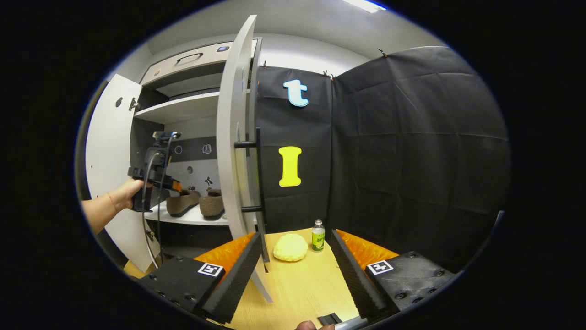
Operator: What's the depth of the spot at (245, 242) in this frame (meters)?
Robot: Roughly 0.120 meters from the viewpoint.
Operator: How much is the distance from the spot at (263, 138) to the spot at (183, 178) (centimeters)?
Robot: They're about 62.8 centimeters apart.
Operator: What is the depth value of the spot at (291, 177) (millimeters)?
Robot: 1153 millimeters, roughly.
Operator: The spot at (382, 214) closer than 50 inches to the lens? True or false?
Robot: true
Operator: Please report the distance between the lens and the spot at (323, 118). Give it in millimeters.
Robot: 1233 millimeters from the camera.
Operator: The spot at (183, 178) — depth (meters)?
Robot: It's roughly 0.592 meters from the lens.
